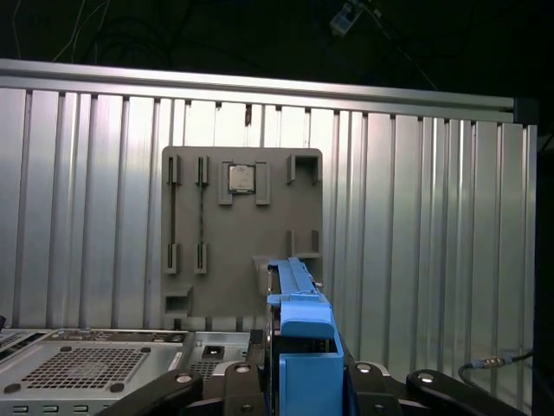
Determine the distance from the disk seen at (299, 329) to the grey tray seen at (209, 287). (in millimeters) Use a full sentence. The estimated distance from the grey tray seen at (209, 287) to the disk seen at (299, 329) is 340mm.
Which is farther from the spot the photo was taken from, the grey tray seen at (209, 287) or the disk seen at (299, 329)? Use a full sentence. For the grey tray seen at (209, 287) versus the disk seen at (299, 329), the deeper object is the grey tray.
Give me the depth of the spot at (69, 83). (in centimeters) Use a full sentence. The estimated depth of the spot at (69, 83) from the camera is 43.5cm.
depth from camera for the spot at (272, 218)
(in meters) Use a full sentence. The z-distance from the camera to the spot at (272, 218) is 0.446m.
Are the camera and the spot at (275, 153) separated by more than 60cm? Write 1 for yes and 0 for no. 0
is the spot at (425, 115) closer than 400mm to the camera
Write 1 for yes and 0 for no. 0
